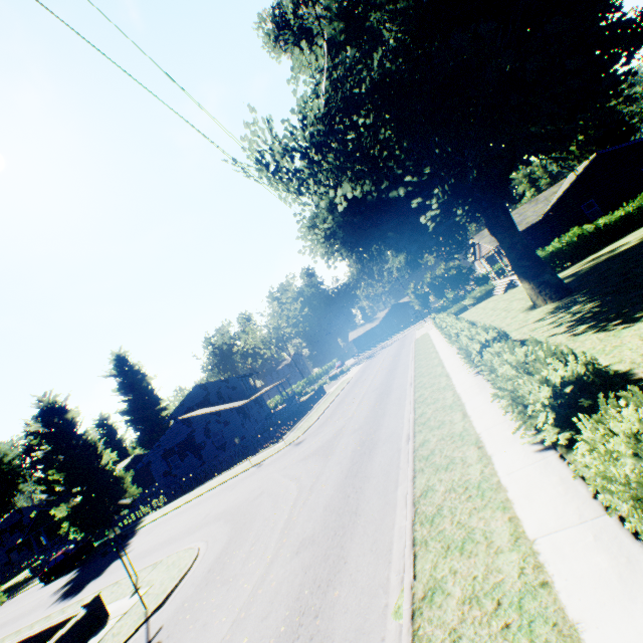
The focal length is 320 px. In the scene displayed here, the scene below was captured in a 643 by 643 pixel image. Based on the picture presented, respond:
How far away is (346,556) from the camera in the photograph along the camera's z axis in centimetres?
703

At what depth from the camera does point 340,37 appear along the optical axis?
11133 mm

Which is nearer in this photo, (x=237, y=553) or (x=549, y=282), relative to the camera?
(x=237, y=553)

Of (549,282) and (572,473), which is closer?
(572,473)

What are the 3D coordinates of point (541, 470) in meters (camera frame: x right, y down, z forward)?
(4.02, 2.73, 5.89)

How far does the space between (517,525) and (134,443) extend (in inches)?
2477

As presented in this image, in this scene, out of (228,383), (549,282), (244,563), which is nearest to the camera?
(244,563)

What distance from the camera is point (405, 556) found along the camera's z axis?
5820 millimetres

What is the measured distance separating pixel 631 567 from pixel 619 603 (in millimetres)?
478

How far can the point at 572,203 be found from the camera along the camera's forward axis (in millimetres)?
28438

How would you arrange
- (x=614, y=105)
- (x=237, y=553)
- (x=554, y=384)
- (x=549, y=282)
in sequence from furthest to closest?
1. (x=549, y=282)
2. (x=614, y=105)
3. (x=237, y=553)
4. (x=554, y=384)

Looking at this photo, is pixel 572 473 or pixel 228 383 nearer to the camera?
pixel 572 473

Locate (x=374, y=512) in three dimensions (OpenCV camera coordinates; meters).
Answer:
(1.32, 4.78, 8.02)

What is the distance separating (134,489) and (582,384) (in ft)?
130

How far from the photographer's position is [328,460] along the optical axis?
46.5 feet

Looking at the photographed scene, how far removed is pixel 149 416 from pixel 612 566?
64932 mm

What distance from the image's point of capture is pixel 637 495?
12.3 feet

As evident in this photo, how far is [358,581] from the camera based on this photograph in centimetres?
609

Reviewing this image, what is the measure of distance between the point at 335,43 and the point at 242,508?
19.2 meters

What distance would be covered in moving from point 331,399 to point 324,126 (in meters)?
25.4

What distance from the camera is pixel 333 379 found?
2263 inches

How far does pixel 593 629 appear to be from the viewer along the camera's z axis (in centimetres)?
330

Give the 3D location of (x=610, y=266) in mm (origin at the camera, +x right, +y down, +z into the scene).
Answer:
(15989, -3031, 17797)
